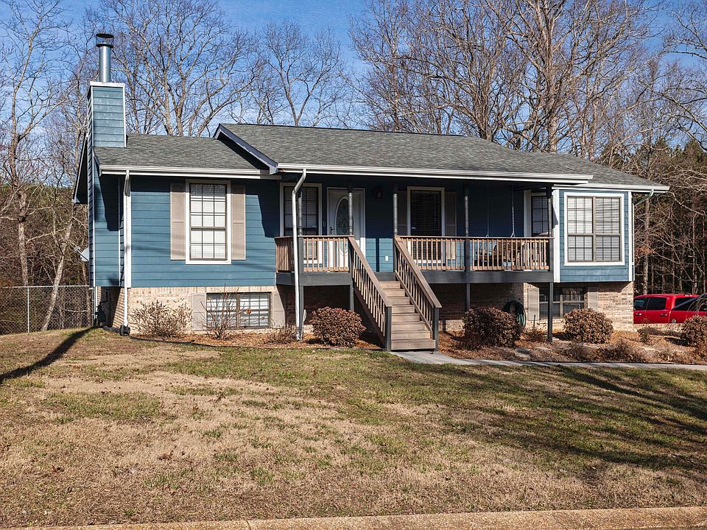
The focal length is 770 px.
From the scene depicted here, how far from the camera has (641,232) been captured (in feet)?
120

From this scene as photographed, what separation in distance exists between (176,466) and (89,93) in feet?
48.7

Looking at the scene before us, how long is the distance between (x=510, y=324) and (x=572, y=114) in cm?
1938

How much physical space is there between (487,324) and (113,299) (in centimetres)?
1023

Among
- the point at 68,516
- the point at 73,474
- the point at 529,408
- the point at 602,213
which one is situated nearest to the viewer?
the point at 68,516

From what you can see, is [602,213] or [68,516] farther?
[602,213]

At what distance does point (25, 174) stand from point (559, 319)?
22.6 m

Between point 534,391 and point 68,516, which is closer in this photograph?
point 68,516

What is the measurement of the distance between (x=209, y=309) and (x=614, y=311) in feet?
37.8

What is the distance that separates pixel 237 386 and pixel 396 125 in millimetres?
25662

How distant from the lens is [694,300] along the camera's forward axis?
75.3ft

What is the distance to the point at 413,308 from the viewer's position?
16.7 m

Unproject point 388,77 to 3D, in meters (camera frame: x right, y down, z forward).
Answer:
(1.59, -8.54, 35.09)

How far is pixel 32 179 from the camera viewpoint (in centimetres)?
3272

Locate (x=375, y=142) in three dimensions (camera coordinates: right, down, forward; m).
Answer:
(0.62, -3.37, 21.17)

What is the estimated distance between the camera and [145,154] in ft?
59.7

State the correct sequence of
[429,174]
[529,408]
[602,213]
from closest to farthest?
[529,408], [429,174], [602,213]

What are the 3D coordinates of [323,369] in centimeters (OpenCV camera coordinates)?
(-50, 176, 1295)

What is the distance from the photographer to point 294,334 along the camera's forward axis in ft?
55.9

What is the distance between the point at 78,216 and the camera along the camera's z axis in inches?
1305

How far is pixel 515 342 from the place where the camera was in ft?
57.5

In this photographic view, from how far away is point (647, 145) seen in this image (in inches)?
1465
